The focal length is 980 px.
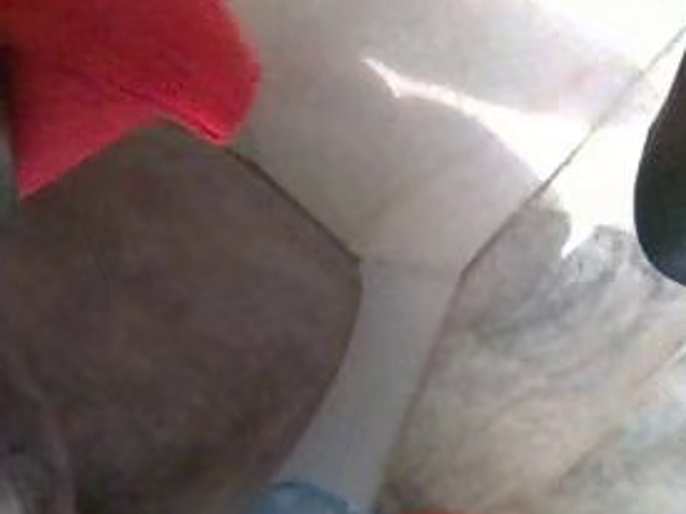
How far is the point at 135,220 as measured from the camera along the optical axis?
485 millimetres

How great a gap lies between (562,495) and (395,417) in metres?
0.135

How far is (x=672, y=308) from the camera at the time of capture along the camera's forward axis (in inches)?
27.39

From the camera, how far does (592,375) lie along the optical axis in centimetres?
72.0

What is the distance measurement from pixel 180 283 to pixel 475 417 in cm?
35.5

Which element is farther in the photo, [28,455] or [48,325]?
[48,325]

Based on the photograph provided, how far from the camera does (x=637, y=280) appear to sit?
2.301 ft

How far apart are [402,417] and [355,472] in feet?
0.208

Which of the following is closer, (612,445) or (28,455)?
(28,455)

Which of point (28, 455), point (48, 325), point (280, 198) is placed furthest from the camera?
point (280, 198)

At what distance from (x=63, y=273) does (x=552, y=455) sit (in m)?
0.451

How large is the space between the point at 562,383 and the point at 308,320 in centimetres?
26.8

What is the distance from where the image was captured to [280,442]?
457mm

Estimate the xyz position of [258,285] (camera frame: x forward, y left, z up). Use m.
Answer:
(0.523, 0.046, -0.015)

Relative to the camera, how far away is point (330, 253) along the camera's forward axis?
65.2cm

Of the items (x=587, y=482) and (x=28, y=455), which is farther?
(x=587, y=482)

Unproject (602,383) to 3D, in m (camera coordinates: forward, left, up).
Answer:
(0.719, -0.183, -0.090)

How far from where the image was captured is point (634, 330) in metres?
0.707

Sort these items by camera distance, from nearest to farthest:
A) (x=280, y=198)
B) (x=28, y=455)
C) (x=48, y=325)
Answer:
(x=28, y=455) < (x=48, y=325) < (x=280, y=198)

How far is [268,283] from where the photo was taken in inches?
21.09

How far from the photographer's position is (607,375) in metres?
0.717

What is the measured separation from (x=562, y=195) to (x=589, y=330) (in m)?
0.098

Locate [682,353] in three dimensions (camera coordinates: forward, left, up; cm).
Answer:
(69.8, -23.1, -6.6)
